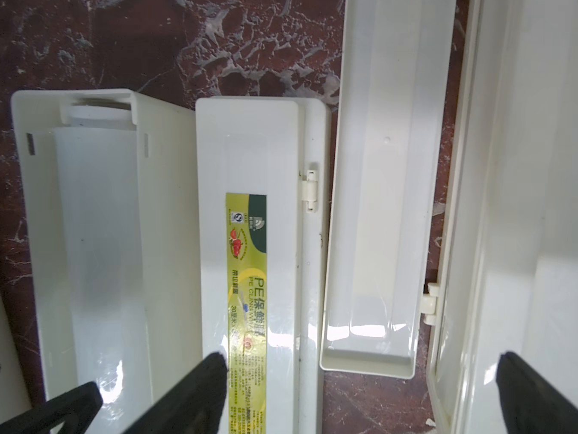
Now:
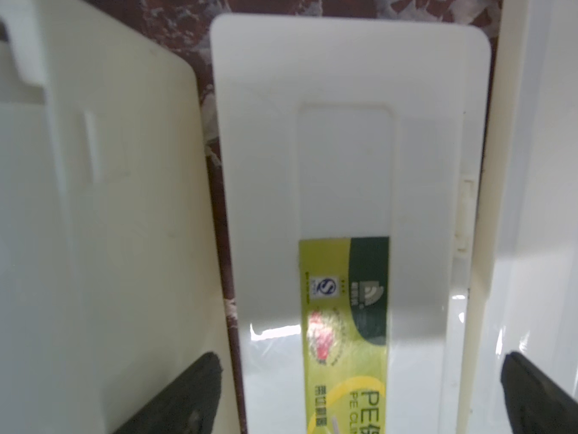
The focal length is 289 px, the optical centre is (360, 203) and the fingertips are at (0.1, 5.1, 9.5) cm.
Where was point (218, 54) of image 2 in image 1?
[197, 114]
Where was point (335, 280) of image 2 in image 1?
[242, 214]
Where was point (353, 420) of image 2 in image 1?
[251, 294]
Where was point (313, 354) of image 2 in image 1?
[231, 251]
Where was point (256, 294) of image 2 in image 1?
[205, 216]
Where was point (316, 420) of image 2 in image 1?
[232, 289]
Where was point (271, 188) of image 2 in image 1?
[215, 168]
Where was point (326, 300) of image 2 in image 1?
[238, 224]
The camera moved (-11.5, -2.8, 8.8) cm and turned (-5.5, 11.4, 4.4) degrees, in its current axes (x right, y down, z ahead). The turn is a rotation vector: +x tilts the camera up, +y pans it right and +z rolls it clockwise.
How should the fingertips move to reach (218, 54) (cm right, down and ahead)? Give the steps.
Same point in image 1: (197, 114)
Lens distortion: small
With the camera's turn undone = (197, 114) rotated by (5.5, -11.4, -4.4) degrees = (93, 84)
Shift in x = 93 − 218 = -125 px
Pixels from centre = 93 − 360 = -267 px
Depth = (focal length × move right − pixels from centre × move ahead) / shift = (289 × (-11.5) − (-267) × 8.8) / (-125) = (-3323.5 − (-2349.6)) / (-125) = -973.9 / (-125) = 7.8 cm
Right of the camera ≈ -3.8 cm
Down from the camera ≈ -3.7 cm
Offset = (right, down, depth) − fingertips = (-3.8, -3.7, 7.8) − (0.1, 5.1, 9.5) = (-3.9, -8.8, -1.7) cm
Would closing now pinch that exact spot? no
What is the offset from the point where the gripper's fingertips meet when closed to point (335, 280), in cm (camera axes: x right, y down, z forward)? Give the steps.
Same point in image 1: (242, 214)
Lens distortion: small
With the camera's turn undone = (242, 214) rotated by (5.5, -11.4, -4.4) degrees = (168, 198)
Shift in x = 168 − 335 = -167 px
Pixels from centre = 168 − 360 = -192 px
Depth = (focal length × move right − pixels from centre × move ahead) / shift = (289 × (-11.5) − (-192) × 8.8) / (-167) = (-3323.5 − (-1689.6)) / (-167) = -1633.9 / (-167) = 9.8 cm
Right of the camera ≈ -0.8 cm
Down from the camera ≈ 2.4 cm
Offset = (right, down, depth) − fingertips = (-0.8, 2.4, 9.8) − (0.1, 5.1, 9.5) = (-0.9, -2.7, 0.3) cm
Would closing now pinch that exact spot? no
